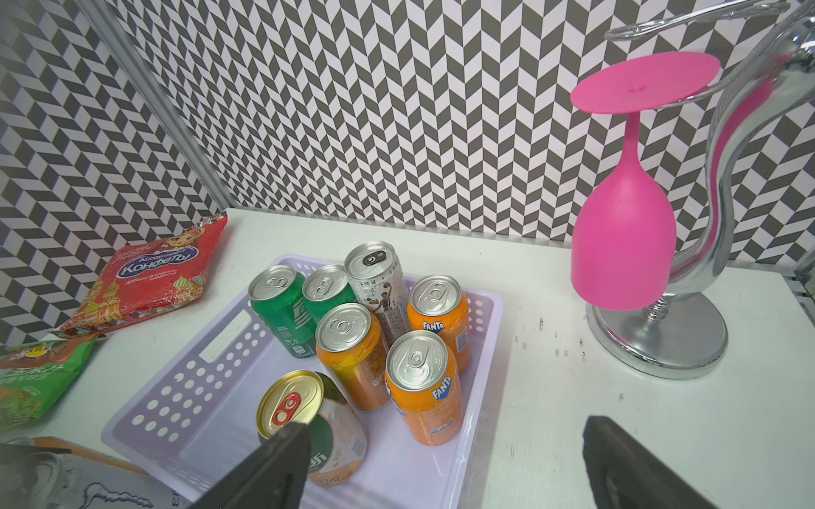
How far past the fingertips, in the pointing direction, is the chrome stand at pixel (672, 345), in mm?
194 millimetres
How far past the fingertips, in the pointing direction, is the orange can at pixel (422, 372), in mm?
112 millimetres
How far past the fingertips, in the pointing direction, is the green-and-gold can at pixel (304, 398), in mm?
101 millimetres
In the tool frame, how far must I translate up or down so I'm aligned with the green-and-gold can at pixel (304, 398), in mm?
down 109 millimetres
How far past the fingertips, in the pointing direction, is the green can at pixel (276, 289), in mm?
219 millimetres
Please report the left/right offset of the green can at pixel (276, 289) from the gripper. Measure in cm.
left 18.0 centimetres
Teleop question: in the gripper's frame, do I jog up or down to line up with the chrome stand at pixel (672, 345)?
down
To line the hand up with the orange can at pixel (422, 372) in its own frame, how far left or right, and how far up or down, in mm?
left 7 millimetres; down 90 millimetres
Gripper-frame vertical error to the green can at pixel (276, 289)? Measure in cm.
down 8.1 centimetres
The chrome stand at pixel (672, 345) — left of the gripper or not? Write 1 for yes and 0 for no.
0
